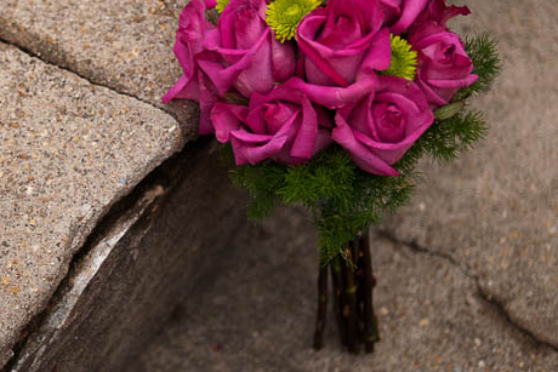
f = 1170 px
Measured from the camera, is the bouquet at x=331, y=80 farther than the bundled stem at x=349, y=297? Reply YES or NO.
NO

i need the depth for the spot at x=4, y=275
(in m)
0.824 m

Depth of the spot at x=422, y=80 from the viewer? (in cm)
73.9 cm

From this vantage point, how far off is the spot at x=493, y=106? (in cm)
109.8 cm

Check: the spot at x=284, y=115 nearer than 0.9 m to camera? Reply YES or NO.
YES

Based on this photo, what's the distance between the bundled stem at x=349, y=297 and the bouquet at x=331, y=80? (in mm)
277 mm

